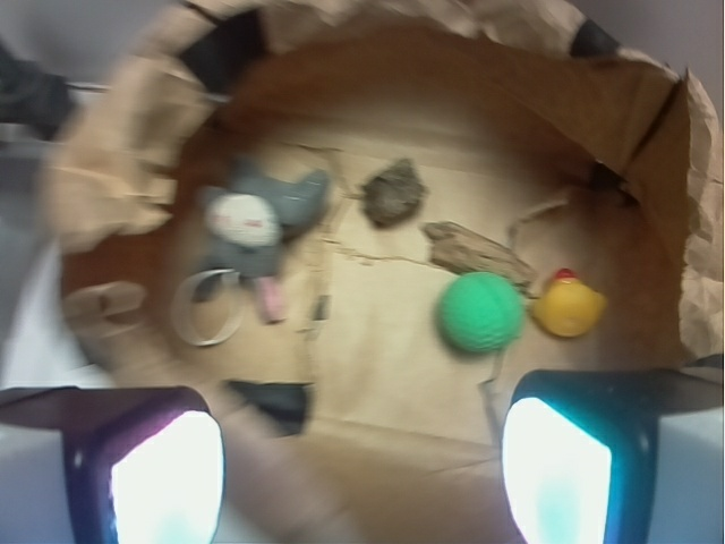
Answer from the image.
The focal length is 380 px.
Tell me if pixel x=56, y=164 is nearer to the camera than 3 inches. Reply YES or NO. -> NO.
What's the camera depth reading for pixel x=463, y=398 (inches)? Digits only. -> 7.7
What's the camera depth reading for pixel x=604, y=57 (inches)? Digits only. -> 5.0
